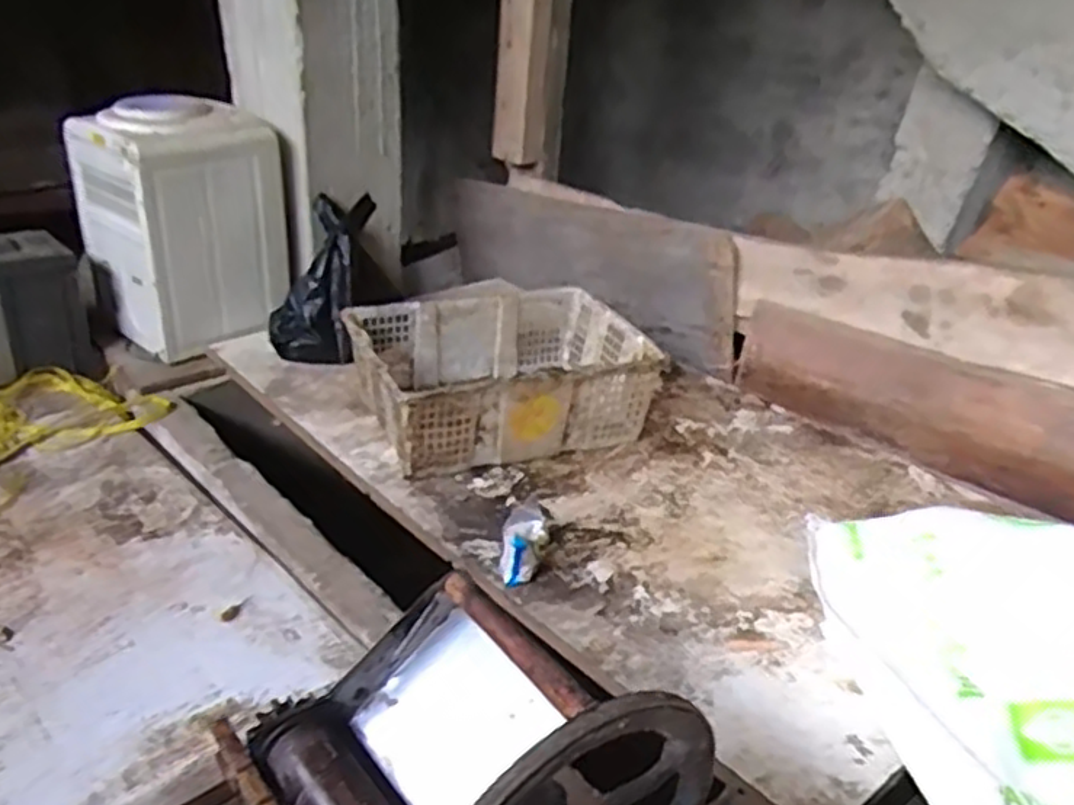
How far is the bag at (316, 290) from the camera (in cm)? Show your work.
Opposite edges: (326, 194), (298, 363)
True span ≈ 33.4 cm
Span in the image = √((326 − 298)² + (363 − 194)²) = 171 px
Focal length ≈ 880 px
Distance = focal length × true span ÷ span in the image = 880 × 33.4 ÷ 171 = 171.9 cm
